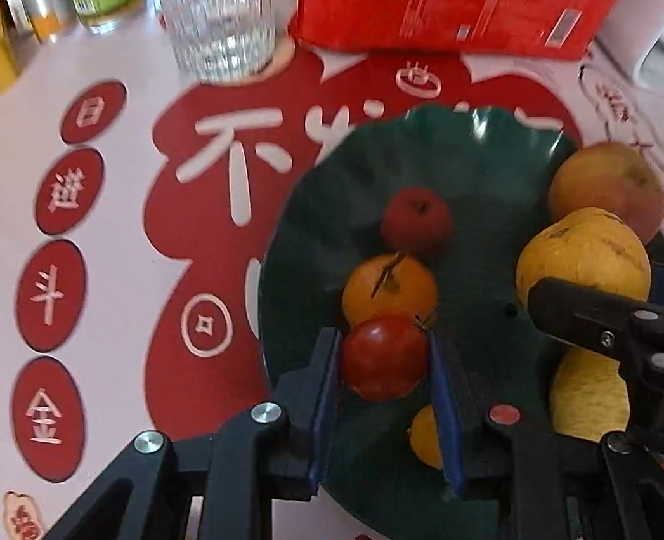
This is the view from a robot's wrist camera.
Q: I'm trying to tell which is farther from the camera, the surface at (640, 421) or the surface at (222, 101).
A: the surface at (222, 101)
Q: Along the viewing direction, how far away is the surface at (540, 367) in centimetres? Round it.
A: 17 centimetres
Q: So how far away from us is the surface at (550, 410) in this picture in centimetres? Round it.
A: 15 centimetres
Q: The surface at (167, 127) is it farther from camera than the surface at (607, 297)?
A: yes
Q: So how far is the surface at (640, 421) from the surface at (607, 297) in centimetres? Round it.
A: 5 centimetres
